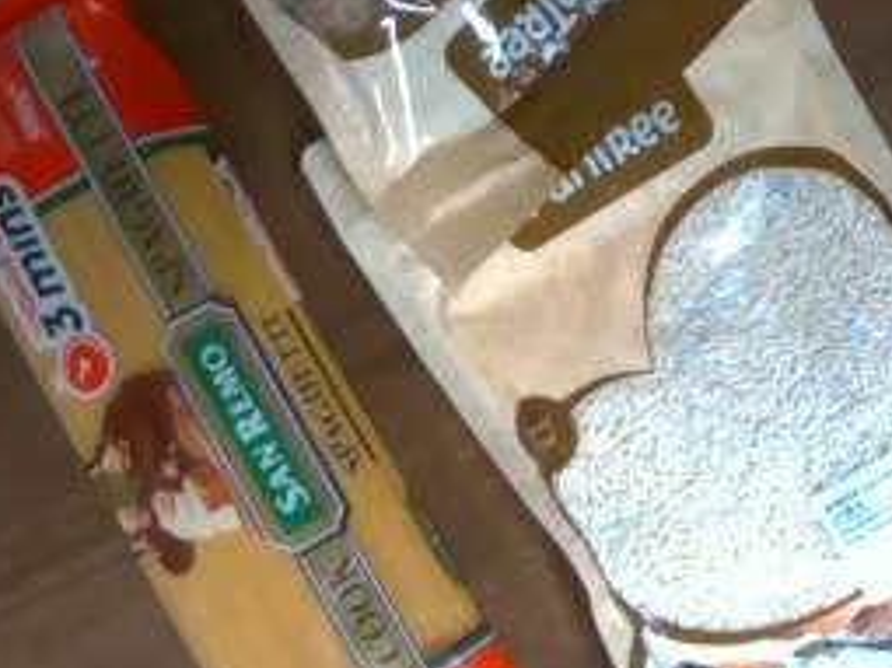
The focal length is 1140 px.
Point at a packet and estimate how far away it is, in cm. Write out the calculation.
Position in the image: (40, 113)
Edges: (114, 509), (338, 373)
Apparent size = sqrt((338 - 114)^2 + (509 - 373)^2) = 262 px
Physical size: about 7.9 cm
Distance from the camera = focal length * physical size / apparent size = 1140 * 7.9 / 262 = 34.4 cm
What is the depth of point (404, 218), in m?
0.34
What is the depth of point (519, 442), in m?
0.34
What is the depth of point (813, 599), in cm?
33.1
